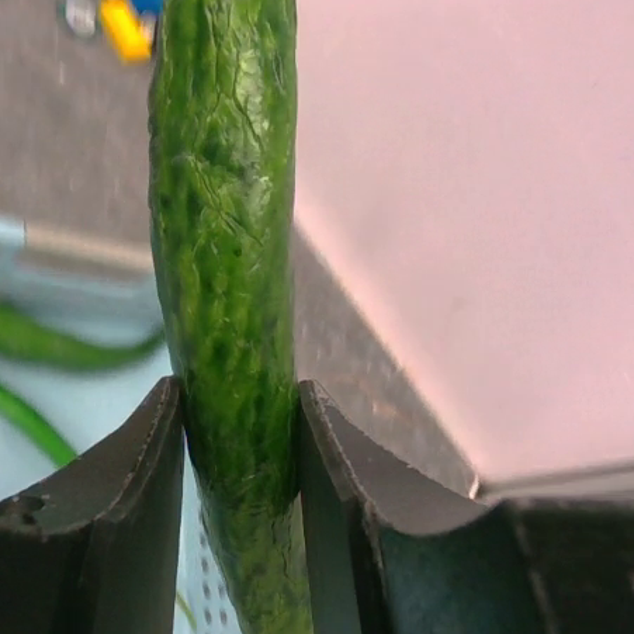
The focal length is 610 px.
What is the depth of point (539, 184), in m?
0.48
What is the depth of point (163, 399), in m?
0.12
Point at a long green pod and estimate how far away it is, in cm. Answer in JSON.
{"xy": [221, 221], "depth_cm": 10.8}
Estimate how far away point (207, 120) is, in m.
0.10
